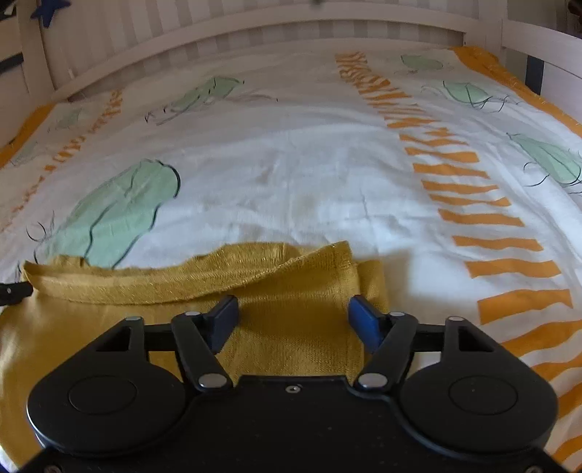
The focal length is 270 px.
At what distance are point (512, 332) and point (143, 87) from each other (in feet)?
3.405

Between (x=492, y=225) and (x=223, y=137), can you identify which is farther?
(x=223, y=137)

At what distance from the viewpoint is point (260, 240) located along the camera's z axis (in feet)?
0.671

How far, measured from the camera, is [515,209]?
194 mm

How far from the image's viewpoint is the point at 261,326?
0.143 m

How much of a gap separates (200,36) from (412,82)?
694mm

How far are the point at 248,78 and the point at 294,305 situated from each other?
26.16 inches

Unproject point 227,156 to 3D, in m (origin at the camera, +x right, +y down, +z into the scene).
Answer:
(-0.081, -0.101, 0.313)

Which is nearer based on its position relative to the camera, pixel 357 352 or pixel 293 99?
pixel 357 352

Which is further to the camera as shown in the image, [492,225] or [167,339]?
[492,225]

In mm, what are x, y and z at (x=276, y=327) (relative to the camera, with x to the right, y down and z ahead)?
(-9, 48, 142)

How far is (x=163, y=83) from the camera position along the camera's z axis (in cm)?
70.4

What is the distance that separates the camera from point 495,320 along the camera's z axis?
120mm

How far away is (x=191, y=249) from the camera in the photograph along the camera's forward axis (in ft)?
0.679

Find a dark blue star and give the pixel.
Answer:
(49, 9)

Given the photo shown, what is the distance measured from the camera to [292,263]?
6.51 inches

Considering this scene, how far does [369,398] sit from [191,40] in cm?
102.0

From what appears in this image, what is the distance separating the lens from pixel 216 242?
0.684 ft
